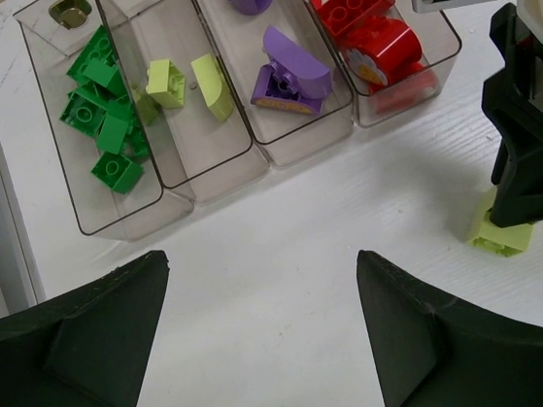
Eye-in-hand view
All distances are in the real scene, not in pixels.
Point [257, 381] and point [158, 17] are 362mm apart.
In terms of distance to the camera, between point [491, 222] and point [258, 298] the larger belongs to point [258, 298].
The 3D distance between point [258, 298] and point [17, 206] comes to 275mm.
Looking at point [158, 17] and point [492, 72], the camera sits closer to point [492, 72].
Of point [17, 206] and point [257, 381], the one nearer the lens is point [257, 381].
